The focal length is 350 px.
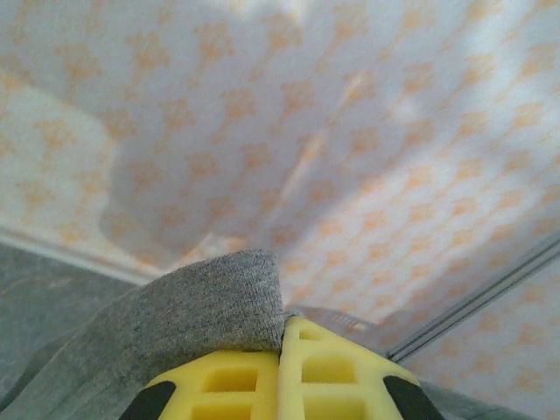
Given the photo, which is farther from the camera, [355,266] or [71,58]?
[355,266]

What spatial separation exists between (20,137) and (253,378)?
60.9 cm

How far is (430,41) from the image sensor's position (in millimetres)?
498

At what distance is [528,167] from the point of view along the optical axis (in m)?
0.66

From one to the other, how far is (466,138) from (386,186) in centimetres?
15.9

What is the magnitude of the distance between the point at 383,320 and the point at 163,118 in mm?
756

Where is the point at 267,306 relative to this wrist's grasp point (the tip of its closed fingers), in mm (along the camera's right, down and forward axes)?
(-3, -12, -12)

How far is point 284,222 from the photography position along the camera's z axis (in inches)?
26.76

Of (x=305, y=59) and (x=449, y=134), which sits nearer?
(x=305, y=59)

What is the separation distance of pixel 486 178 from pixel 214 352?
72.9 centimetres

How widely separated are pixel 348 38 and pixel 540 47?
303 mm

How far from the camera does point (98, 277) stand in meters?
0.64

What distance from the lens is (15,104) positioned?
0.49 meters

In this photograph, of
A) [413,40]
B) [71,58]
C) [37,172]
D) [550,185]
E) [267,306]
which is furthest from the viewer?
[550,185]

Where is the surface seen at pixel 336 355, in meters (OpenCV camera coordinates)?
(0.013, 0.030, 0.072)

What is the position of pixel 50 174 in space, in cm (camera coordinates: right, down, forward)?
(-37.2, -6.0, 56.3)

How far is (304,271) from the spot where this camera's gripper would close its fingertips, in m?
0.69

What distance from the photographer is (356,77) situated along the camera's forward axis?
0.52 metres

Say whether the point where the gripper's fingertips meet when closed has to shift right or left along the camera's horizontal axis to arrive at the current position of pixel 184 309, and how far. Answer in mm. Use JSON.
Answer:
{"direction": "left", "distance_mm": 26}

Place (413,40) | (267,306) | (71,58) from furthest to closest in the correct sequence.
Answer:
1. (413,40)
2. (71,58)
3. (267,306)

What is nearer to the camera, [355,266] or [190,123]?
[190,123]

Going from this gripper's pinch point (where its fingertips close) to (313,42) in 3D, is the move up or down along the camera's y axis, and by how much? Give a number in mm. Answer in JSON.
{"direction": "up", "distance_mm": 272}

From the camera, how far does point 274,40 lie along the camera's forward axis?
18.70 inches

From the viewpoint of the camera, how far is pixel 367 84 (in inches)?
20.75

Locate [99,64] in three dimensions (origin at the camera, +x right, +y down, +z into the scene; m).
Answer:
(-0.243, -0.202, 0.470)

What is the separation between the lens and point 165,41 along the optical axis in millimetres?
462

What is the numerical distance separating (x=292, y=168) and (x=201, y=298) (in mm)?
526
